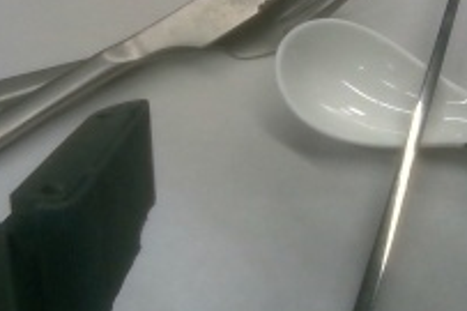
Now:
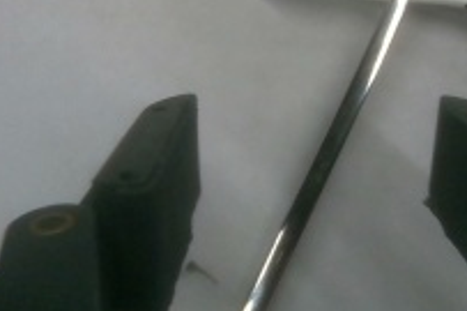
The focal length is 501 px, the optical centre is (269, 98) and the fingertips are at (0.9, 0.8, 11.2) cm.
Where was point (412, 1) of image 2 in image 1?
[421, 145]
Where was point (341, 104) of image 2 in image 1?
[376, 236]
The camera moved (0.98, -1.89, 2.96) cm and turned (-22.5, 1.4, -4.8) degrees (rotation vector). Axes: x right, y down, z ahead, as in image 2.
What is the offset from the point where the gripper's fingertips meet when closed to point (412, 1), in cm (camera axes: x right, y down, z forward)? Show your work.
In image 1: (421, 145)
Lens distortion: small
With the camera's turn undone = (421, 145) rotated by (22.5, -1.4, 4.8) degrees = (417, -43)
Shift in y = -43 - 1 = -44 px
Pixels from centre = -43 - 98 = -141 px
Depth = (focal length * move down - pixels from centre * move ahead) / shift = (501 * (-1.89) - (-141) * 2.96) / (-44) = (-946.89 - (-417.36)) / (-44) = -529.53 / (-44) = 12.0 cm
Right of the camera = (x - centre x) * depth / focal length = (412 - 269) * 12.0 / 501 = 3.4 cm
Down from the camera = (y - centre y) * depth / focal length = (1 - 98) * 12.0 / 501 = -2.3 cm
From the fingertips = (right, down, depth) - fingertips = (3.4, -2.3, 12.0) - (0.9, 0.8, 11.2) = (2.5, -3.1, 0.8) cm
Between the fingers? no
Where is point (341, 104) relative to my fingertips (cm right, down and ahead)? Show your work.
In image 1: (376, 236)
Lens distortion: small
With the camera's turn undone = (376, 236) rotated by (22.5, -1.4, 4.8) degrees = (357, 43)
Shift in y = 43 - 104 = -61 px
Pixels from centre = 43 - 98 = -55 px
Depth = (focal length * move down - pixels from centre * move ahead) / shift = (501 * (-1.89) - (-55) * 2.96) / (-61) = (-946.89 - (-162.8)) / (-61) = -784.09 / (-61) = 12.9 cm
Right of the camera = (x - centre x) * depth / focal length = (341 - 269) * 12.9 / 501 = 1.9 cm
Down from the camera = (y - centre y) * depth / focal length = (104 - 98) * 12.9 / 501 = 0.2 cm
From the fingertips = (right, down, depth) - fingertips = (1.9, 0.2, 12.9) - (0.9, 0.8, 11.2) = (1.0, -0.6, 1.7) cm
Between the fingers? no
